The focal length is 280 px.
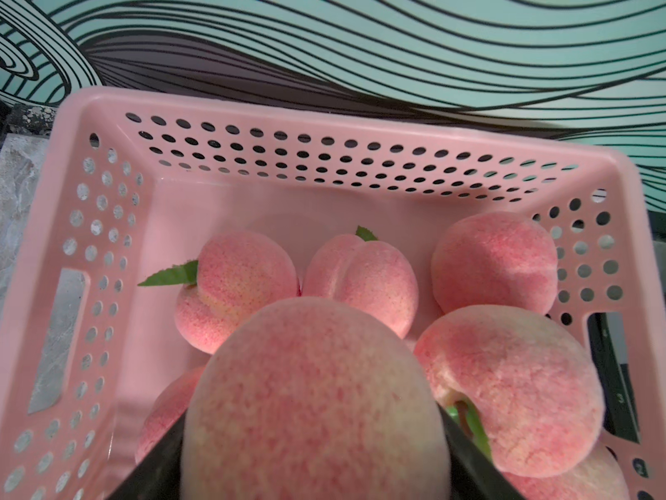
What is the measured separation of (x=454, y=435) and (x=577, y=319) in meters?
0.18

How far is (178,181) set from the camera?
220 mm

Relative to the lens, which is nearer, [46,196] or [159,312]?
[46,196]

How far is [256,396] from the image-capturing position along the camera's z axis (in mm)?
61

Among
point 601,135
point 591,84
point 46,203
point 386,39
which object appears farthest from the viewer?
point 601,135

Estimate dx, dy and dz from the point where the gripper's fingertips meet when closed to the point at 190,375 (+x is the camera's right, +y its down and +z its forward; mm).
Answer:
(-72, 13, 55)

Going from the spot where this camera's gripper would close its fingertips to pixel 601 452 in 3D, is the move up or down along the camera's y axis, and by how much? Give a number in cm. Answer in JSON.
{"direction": "down", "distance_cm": 5.0}

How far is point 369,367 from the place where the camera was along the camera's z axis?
2.66 inches

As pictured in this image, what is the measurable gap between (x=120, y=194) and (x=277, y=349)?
182 mm

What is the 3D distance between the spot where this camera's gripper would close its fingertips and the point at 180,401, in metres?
0.08

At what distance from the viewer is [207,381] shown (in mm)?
67

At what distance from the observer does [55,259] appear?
0.435 ft

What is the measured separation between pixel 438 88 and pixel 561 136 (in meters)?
0.11

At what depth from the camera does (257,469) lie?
5.4cm

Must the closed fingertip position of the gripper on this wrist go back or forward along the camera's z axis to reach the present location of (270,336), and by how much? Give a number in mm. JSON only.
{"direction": "back", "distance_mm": 25}

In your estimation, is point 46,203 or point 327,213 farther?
point 327,213

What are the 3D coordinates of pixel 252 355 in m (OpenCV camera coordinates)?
(-0.020, 0.024, 0.067)

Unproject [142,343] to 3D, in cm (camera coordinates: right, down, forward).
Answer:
(-13.9, 6.4, 19.2)

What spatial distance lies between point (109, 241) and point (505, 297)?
24.9cm

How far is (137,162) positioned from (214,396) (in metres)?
0.19

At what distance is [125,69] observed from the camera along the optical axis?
0.20m

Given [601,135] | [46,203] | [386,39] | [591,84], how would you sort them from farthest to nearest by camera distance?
[601,135], [591,84], [386,39], [46,203]

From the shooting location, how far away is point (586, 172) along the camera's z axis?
0.20m

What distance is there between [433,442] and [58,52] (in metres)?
0.31

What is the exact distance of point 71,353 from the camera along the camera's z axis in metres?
0.14

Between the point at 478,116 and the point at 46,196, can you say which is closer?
the point at 46,196

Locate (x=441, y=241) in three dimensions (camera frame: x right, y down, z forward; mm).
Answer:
(79, -5, 216)
